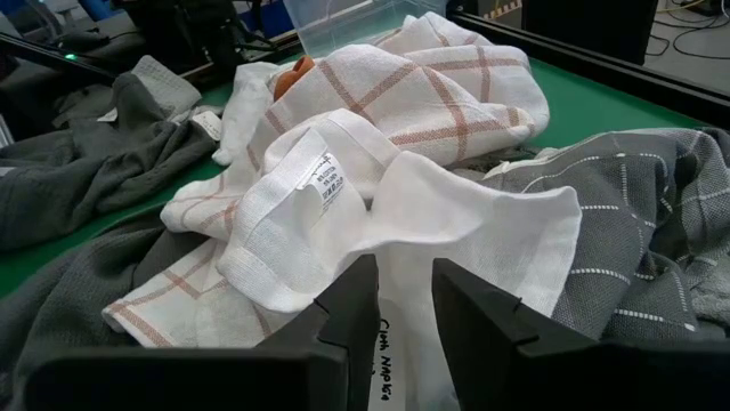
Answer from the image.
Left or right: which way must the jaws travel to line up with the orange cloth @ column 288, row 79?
For the orange cloth, it's left.
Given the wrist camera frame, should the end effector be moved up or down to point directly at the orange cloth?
It's up.
